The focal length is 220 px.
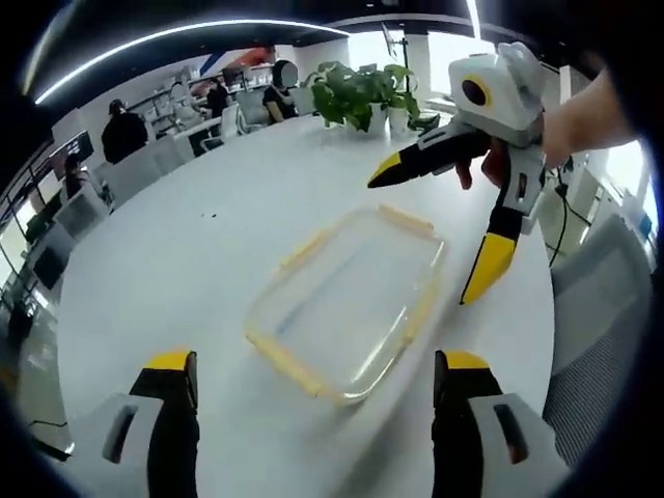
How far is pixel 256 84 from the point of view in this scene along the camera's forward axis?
11.906 ft

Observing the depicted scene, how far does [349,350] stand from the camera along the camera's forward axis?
0.192 metres

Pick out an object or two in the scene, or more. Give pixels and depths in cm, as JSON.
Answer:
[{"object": "white bench", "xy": [187, 259], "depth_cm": 30.7}]

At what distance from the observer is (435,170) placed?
0.662ft

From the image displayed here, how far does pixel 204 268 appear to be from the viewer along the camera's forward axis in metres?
0.289

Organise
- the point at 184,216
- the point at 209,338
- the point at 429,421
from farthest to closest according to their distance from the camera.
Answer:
the point at 184,216 → the point at 209,338 → the point at 429,421

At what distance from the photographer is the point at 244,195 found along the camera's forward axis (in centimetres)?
43.7

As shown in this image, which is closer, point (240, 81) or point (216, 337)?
point (216, 337)

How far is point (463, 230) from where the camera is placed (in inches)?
11.83

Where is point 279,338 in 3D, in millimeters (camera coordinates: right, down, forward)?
(-47, 88, 206)

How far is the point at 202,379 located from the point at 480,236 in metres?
0.422

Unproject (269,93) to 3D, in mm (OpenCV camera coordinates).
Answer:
(-568, -1570, 1733)

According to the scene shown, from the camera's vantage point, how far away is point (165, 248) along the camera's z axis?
1.108 feet

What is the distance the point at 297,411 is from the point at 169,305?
0.726ft

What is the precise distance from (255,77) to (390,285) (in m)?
5.292

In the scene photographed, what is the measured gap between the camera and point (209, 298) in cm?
25.0

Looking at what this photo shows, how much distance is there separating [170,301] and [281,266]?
17.2 centimetres

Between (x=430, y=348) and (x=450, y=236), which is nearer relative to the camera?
(x=430, y=348)
